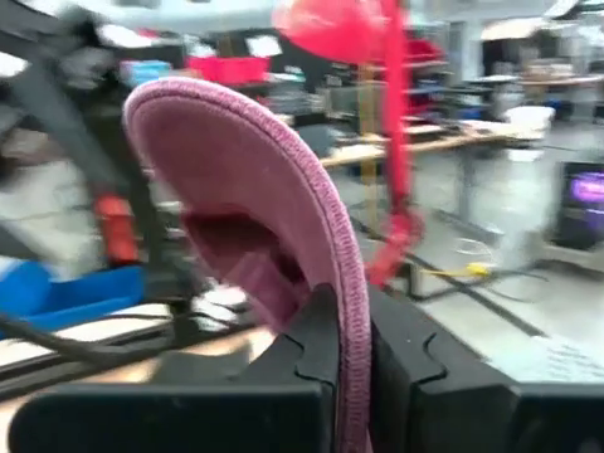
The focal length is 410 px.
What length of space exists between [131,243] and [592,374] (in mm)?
2564

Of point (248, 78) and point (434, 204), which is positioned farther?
point (434, 204)

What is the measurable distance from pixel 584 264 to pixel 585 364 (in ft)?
7.76

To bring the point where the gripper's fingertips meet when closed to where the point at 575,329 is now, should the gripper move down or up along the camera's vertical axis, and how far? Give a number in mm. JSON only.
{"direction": "down", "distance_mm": 470}

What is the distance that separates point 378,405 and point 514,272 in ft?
9.09

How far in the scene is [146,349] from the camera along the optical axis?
65.8 centimetres

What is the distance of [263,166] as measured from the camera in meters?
0.11

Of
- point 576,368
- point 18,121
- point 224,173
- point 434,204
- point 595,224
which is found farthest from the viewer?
point 434,204

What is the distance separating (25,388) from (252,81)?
1.99 meters

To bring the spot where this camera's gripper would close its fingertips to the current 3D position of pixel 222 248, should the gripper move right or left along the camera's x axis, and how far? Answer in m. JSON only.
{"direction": "left", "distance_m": 0.042}

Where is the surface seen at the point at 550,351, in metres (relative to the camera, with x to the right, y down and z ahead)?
(0.242, 0.122, 0.393)

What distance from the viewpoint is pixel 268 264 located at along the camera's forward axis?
0.15 meters

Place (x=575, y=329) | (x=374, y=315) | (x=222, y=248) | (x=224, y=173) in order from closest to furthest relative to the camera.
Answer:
(x=374, y=315) → (x=224, y=173) → (x=222, y=248) → (x=575, y=329)

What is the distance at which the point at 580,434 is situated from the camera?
3.5 cm

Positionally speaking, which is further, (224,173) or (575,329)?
(575,329)

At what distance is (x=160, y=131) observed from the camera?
0.13 metres

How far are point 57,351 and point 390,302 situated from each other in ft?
2.22

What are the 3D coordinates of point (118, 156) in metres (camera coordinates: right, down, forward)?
(-0.235, -0.089, 0.519)

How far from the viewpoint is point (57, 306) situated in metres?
2.29

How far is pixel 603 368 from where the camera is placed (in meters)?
0.37

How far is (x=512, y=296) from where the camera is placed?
2.26 metres

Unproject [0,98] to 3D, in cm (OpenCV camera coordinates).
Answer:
(-15.8, -6.7, 21.1)

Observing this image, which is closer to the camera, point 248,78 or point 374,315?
point 374,315

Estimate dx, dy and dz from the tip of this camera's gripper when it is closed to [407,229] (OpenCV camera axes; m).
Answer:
(0.104, -0.016, 0.333)

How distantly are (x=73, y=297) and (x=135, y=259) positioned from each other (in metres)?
0.41

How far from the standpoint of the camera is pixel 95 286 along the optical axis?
2.38 m

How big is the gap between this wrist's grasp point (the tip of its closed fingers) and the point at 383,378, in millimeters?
38
